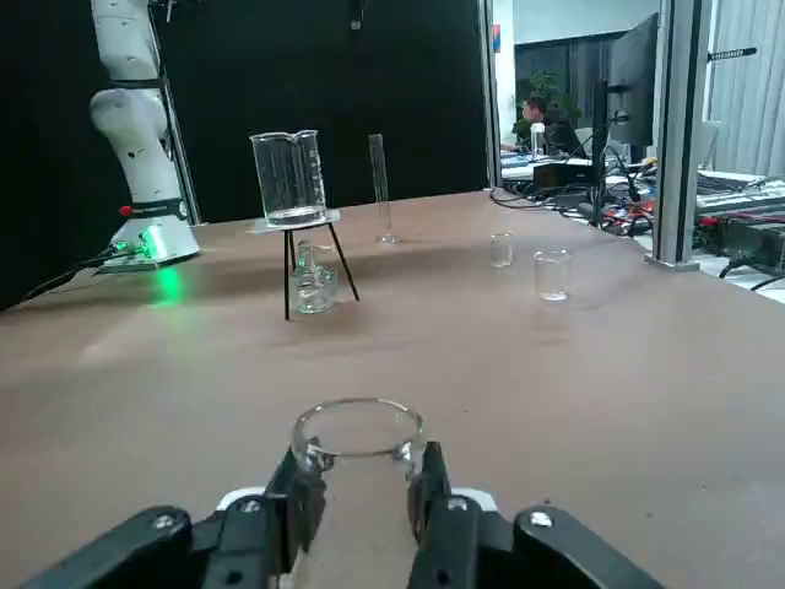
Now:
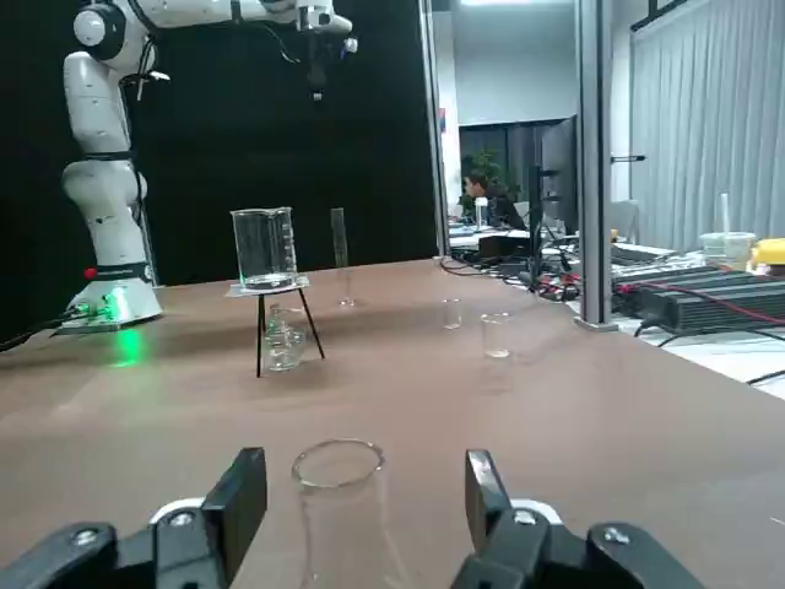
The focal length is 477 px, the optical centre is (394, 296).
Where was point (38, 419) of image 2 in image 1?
[65, 361]
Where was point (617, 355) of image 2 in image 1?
[698, 300]
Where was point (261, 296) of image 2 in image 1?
[288, 232]
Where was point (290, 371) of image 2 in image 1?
[321, 314]
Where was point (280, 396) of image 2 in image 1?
[307, 343]
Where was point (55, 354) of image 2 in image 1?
[94, 293]
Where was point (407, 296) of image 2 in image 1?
[453, 231]
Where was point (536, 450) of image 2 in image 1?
[599, 418]
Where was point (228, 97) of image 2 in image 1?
[261, 16]
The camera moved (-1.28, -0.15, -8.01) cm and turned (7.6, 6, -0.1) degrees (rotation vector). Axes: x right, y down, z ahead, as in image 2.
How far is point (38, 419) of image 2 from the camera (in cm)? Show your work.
Same point in image 1: (65, 361)
Lens distortion: small
Corrected for the turn = (65, 361) rotated by (-7.6, -6, 0.1) degrees = (-26, 435)
Disparity in x = -26 − 38 = -64 px
Pixels from centre = -26 − 394 = -420 px
Depth = (focal length × move right − pixels from centre × move ahead) / disparity = (477 × (-1.28) − (-420) × (-8.01)) / (-64) = (-610.56 − 3364.2) / (-64) = -3974.76 / (-64) = 62.1 cm
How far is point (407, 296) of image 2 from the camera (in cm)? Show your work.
Same point in image 1: (453, 231)
Lens distortion: small
Corrected for the turn = (453, 231) rotated by (-7.6, -6, 0.1) degrees = (402, 295)
Disparity in x = 402 − 407 = -5 px, too small to triangulate
Depth by eye ≈ 125.2 cm
